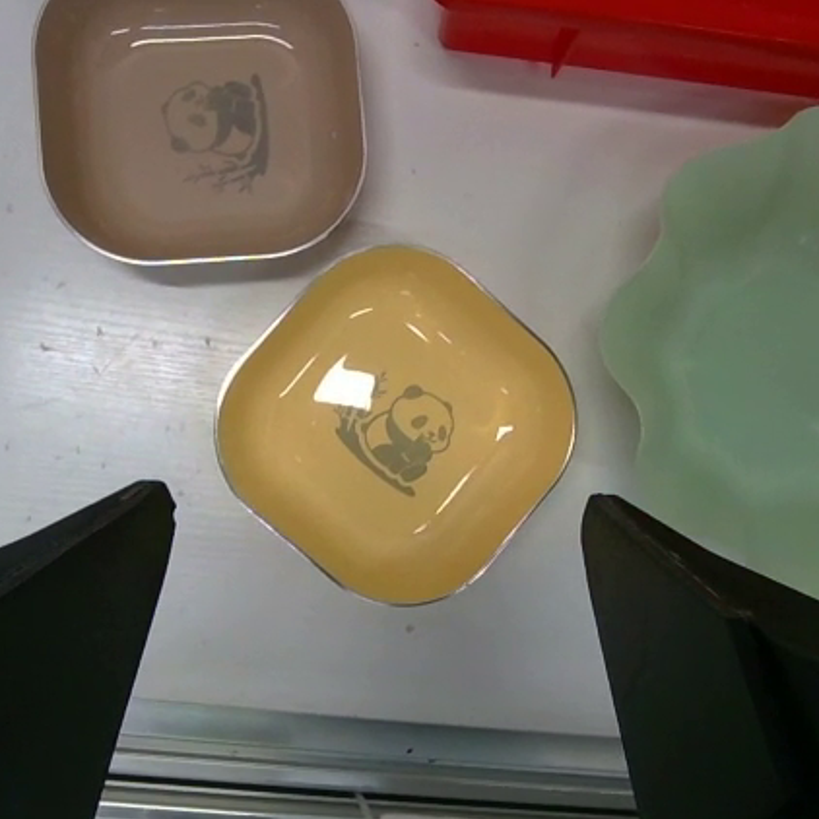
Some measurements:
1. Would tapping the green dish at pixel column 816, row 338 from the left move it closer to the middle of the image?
no
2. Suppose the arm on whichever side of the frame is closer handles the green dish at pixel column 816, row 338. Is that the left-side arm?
no
